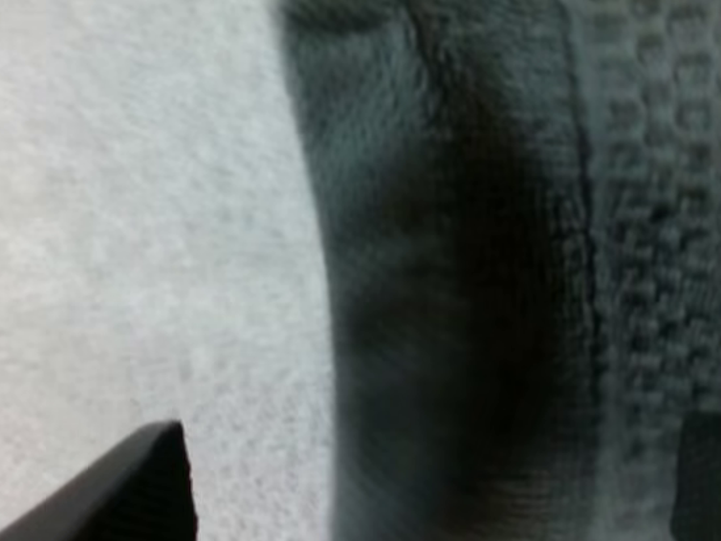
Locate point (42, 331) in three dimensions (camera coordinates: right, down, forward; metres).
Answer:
(-0.096, 0.019, 0.248)

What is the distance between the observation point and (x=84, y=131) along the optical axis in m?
0.215

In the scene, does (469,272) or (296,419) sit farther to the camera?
(296,419)

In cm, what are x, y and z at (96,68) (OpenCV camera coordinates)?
(-6.6, -5.0, 20.6)

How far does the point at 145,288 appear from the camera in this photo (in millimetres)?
214

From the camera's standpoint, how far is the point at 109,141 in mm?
210

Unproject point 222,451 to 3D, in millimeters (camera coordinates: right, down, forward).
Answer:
(-36, 47, 209)

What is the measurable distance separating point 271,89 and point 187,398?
0.087 m

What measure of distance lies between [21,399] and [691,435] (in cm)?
22.1

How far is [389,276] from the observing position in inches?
6.49

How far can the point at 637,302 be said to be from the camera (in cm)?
13.7

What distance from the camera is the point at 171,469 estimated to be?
0.101 meters

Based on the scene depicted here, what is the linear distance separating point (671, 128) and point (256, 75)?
89mm

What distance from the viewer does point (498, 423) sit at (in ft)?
0.513

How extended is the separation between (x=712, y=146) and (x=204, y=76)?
0.364ft

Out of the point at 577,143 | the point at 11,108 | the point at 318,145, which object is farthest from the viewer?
the point at 11,108

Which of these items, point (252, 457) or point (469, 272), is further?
point (252, 457)

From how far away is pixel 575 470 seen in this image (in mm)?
151

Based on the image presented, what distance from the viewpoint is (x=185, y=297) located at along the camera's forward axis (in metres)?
0.205

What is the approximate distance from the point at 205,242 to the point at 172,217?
0.040 feet

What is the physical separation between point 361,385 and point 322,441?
0.068 ft

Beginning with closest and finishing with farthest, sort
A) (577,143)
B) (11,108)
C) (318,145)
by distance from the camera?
(577,143), (318,145), (11,108)

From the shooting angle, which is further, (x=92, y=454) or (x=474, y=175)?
(x=92, y=454)
